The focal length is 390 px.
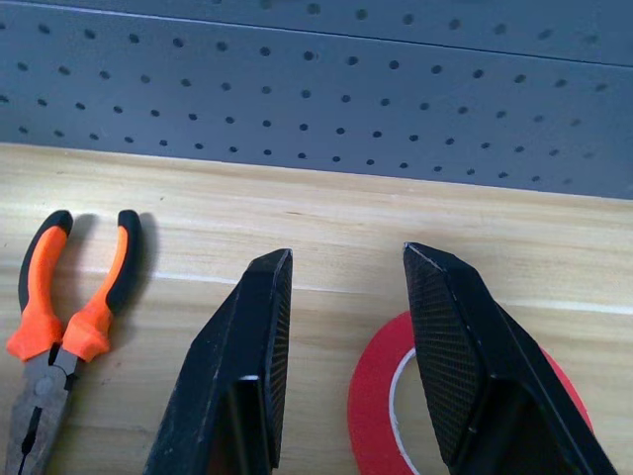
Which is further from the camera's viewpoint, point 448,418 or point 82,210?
point 82,210

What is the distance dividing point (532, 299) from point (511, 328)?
7.64 inches

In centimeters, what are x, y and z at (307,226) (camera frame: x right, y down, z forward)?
(-0.3, -0.7, 25.5)

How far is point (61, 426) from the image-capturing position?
16.8cm

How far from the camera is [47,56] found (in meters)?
0.22

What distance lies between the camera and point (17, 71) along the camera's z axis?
23.3 centimetres

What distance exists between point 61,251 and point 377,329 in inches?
7.37

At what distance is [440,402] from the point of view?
74 millimetres

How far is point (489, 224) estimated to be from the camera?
269 millimetres

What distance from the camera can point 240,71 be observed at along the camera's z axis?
22.6 cm

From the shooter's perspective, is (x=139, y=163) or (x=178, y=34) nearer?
(x=178, y=34)

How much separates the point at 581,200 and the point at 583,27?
0.14 m

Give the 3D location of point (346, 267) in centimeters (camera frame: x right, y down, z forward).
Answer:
(2.1, 1.9, 23.6)

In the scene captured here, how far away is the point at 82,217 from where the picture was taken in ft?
0.81

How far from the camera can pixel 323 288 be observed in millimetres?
225

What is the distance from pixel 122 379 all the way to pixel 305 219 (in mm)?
139

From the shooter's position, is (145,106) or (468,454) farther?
(145,106)
